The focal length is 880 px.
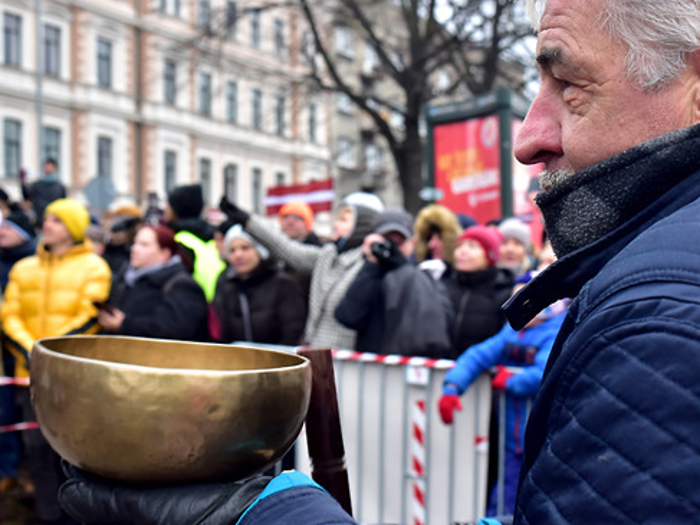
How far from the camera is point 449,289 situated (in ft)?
17.9

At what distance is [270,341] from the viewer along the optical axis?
5679 mm

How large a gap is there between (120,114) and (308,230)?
33452mm

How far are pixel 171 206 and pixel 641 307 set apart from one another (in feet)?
21.8

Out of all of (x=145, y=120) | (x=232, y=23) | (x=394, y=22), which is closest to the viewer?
(x=232, y=23)

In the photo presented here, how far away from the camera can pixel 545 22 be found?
47.5 inches

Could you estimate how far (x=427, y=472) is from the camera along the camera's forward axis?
15.5 feet

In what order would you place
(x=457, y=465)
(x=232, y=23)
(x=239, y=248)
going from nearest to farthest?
(x=457, y=465) → (x=239, y=248) → (x=232, y=23)

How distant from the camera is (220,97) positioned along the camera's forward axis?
144 ft

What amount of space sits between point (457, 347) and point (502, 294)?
41 centimetres

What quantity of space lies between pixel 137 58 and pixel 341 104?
14262 millimetres

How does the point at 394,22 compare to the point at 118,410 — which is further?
the point at 394,22

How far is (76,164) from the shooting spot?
37.2 metres

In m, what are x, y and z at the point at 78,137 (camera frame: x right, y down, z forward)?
(-11.20, -5.18, 36.99)

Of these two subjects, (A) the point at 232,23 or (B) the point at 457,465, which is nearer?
(B) the point at 457,465

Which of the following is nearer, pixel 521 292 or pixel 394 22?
pixel 521 292

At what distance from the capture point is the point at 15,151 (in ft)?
114

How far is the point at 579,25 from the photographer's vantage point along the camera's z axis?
1.15 metres

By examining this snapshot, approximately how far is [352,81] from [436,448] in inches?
1755

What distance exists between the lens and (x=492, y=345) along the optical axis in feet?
14.8

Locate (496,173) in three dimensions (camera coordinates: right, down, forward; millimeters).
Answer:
(1861, -1131, 11067)

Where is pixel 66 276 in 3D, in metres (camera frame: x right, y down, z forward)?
(-1.69, 0.08, 5.40)

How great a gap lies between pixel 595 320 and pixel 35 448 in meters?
5.06
